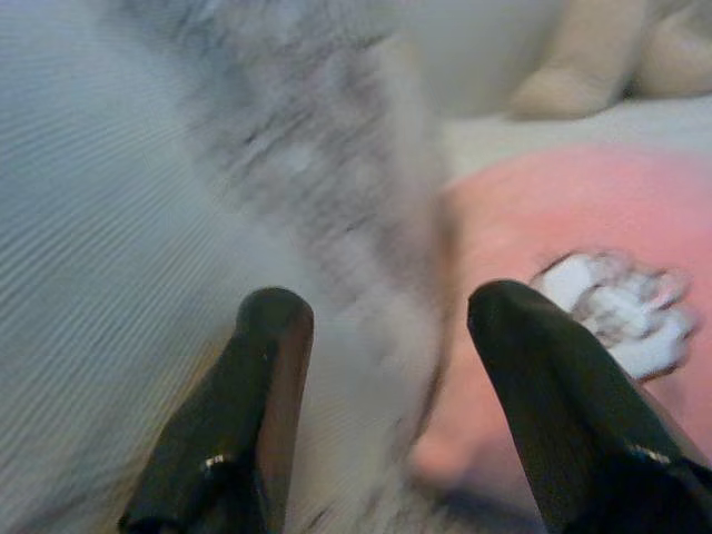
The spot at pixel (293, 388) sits 8.3 cm from the camera.
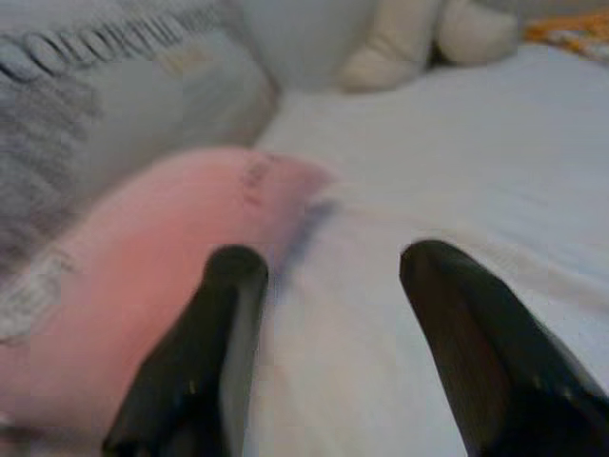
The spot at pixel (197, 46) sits 80.8 cm from the camera.
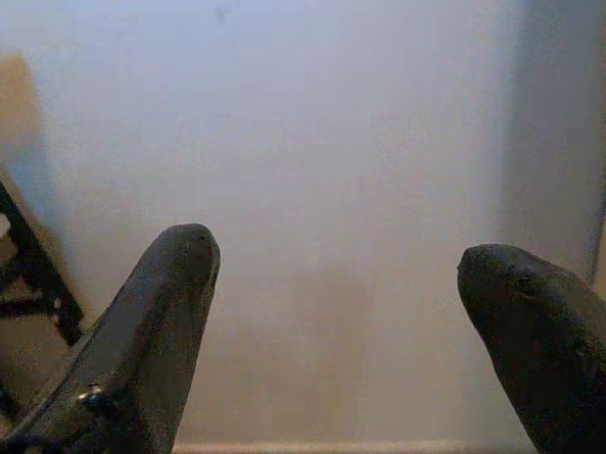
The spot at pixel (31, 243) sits 53.3 cm from the camera.
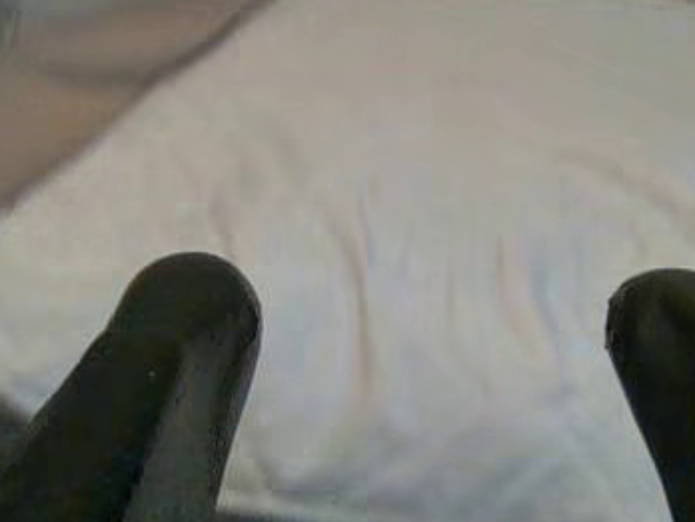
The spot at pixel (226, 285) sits 9.8 cm from the camera.
